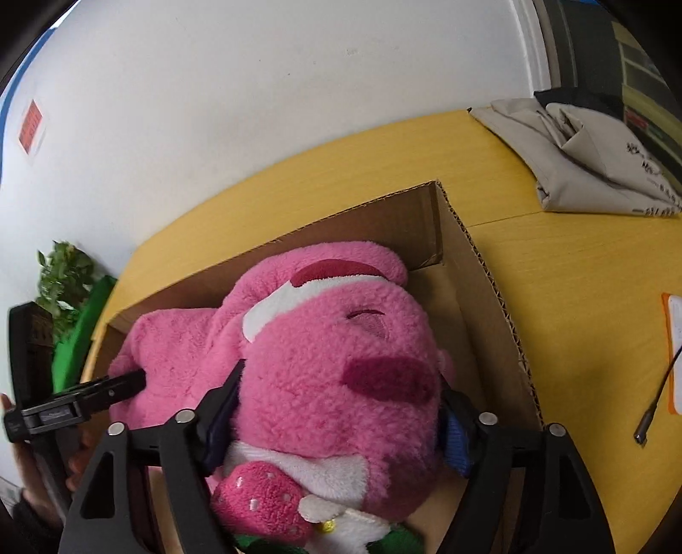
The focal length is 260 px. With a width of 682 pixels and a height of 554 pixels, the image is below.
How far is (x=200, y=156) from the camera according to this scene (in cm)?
51.6

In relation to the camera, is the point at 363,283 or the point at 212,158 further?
the point at 212,158

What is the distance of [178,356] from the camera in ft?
0.479

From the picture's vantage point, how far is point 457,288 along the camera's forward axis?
0.186 metres

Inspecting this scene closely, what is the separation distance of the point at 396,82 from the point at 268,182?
34.8 cm

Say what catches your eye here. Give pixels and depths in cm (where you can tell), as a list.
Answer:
- strawberry [260, 499]: 4.9 cm
- box [478, 273]: 12.4 cm
- folded grey cloth bag [597, 158]
- yellow table [576, 298]

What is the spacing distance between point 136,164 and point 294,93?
1.549ft

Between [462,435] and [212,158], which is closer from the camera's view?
[462,435]

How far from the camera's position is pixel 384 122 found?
47.7cm

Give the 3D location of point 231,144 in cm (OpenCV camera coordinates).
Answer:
(-24.9, -34.9, 50.5)

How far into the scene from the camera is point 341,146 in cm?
47.3

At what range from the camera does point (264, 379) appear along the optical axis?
84 mm

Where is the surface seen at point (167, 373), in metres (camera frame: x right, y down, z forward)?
(-0.111, 0.051, 0.139)

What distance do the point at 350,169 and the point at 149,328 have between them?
36.5 cm

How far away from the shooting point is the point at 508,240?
0.210 m

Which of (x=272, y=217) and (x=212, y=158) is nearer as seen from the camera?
(x=272, y=217)

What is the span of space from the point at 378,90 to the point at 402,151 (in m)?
0.191

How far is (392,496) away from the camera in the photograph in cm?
6.4
